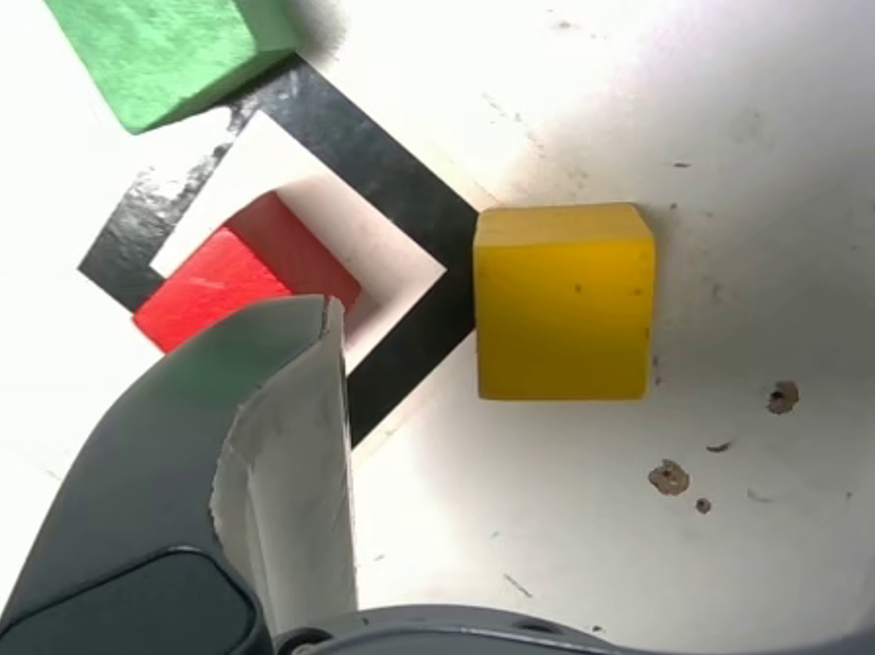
**Am I right that the yellow cube located at (x=562, y=299) is wider than 0.9 in?**
yes

**Please determine how far apart the green cube located at (x=169, y=6) and the yellow cube located at (x=562, y=299) are. Measure in inches.**
4.3 in or so.

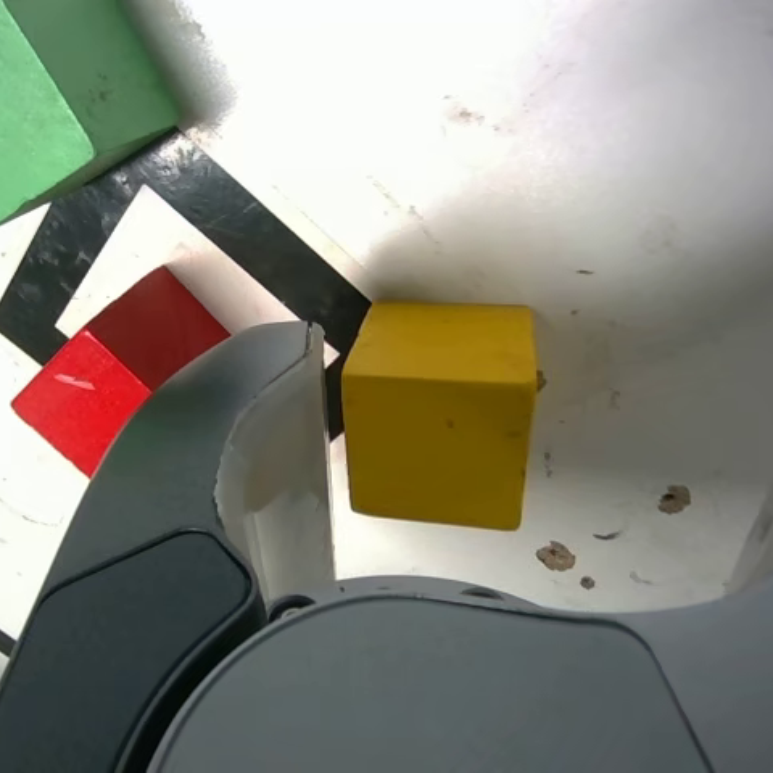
**Please determine how far apart the yellow cube located at (x=438, y=414) and the green cube located at (x=2, y=94) are. Measure in inches.**
4.2 in or so.

